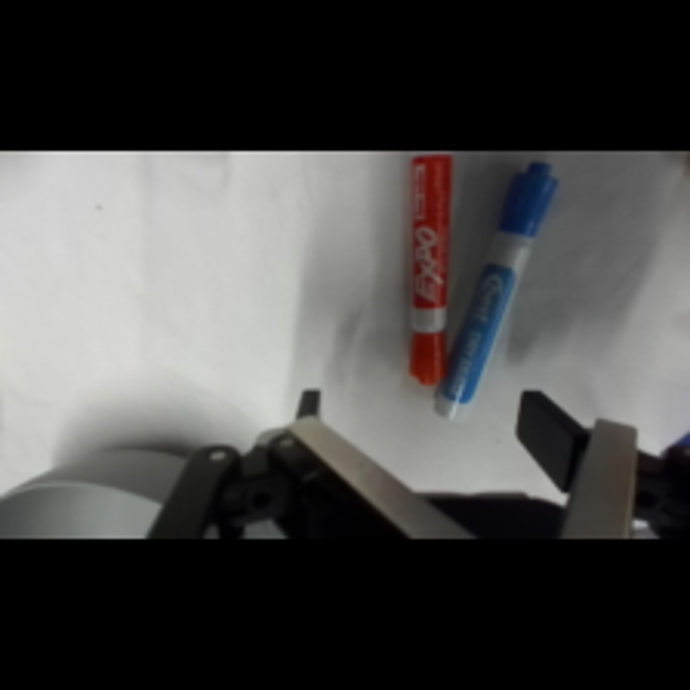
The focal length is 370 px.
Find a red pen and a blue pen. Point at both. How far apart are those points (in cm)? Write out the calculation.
Red pen: pixel (432, 170), depth ≈ 15.9 cm
Blue pen: pixel (531, 195), depth ≈ 15.8 cm
Gap in the image plane ≈ 4.3 cm
Depth gap = 15.9 - 15.8 = 0.1 cm
Distance = √(gap in the image plane² + depth gap²) = √(4.3² + 0.1²) = 4.3 cm
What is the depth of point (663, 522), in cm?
9.9
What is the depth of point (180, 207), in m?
0.186
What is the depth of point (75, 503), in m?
0.239
